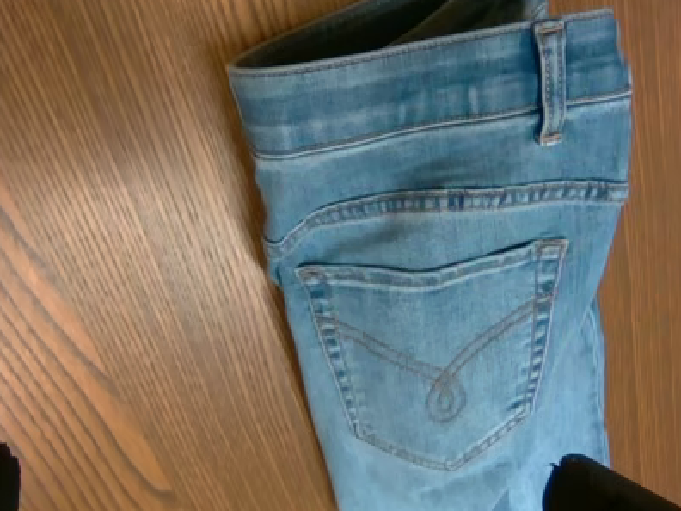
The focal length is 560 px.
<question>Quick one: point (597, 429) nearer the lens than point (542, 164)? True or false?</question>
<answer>false</answer>
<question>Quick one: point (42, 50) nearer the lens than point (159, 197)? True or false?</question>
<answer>true</answer>
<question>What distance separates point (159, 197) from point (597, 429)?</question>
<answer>Estimated: 40.1 cm.</answer>
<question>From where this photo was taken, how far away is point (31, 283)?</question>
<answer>I'd say 26.2 cm.</answer>
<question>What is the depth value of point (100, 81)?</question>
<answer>It's 25.3 cm away.</answer>
